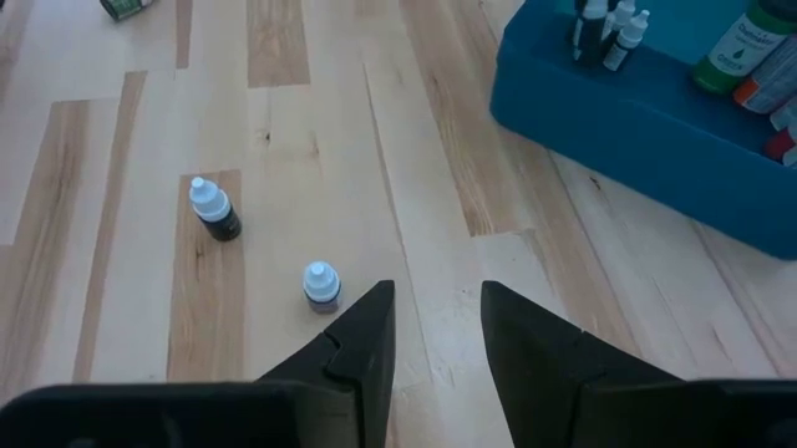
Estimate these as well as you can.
- For my lab report, what is the width of the small bottle @ (214, 210)? Round it.
- To fit around the small bottle @ (214, 210), the fingers should spread 2 cm.
- What's the camera's distance to the small bottle @ (214, 210)? Round it.
- The estimated depth of the small bottle @ (214, 210) from the camera is 21 cm.
